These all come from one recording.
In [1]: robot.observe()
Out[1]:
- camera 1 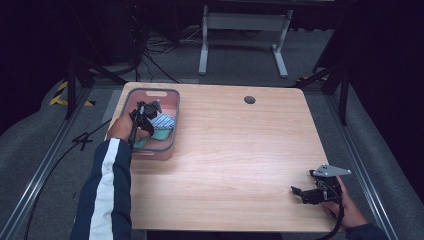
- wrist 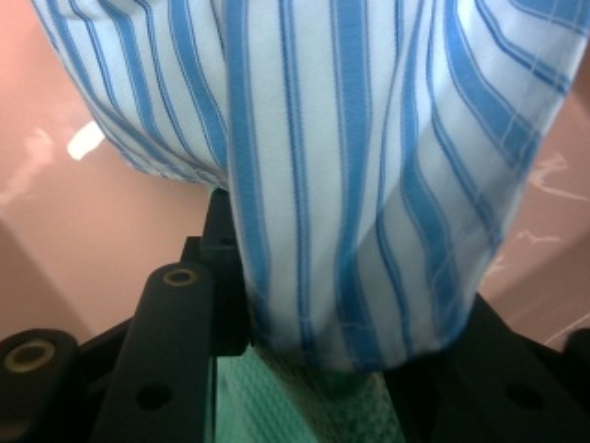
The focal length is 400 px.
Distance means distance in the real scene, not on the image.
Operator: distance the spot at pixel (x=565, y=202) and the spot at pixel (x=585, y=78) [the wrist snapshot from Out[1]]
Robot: ~0.038 m
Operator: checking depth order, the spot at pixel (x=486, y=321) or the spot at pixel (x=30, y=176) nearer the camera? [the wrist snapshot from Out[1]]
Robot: The spot at pixel (x=486, y=321) is closest.
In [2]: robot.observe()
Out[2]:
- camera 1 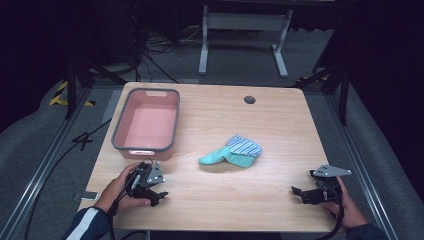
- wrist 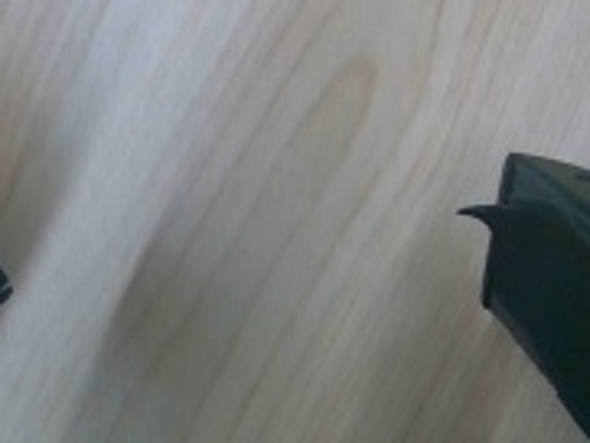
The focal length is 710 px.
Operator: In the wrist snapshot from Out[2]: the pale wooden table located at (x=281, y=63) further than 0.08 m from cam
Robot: Yes
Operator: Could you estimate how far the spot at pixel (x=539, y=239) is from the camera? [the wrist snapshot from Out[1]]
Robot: About 0.139 m.
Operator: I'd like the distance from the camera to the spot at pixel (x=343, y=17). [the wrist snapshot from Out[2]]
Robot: The camera is 0.127 m from the spot at pixel (x=343, y=17).
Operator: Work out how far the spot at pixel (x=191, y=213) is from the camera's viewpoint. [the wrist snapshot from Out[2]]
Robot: 0.124 m, roughly.
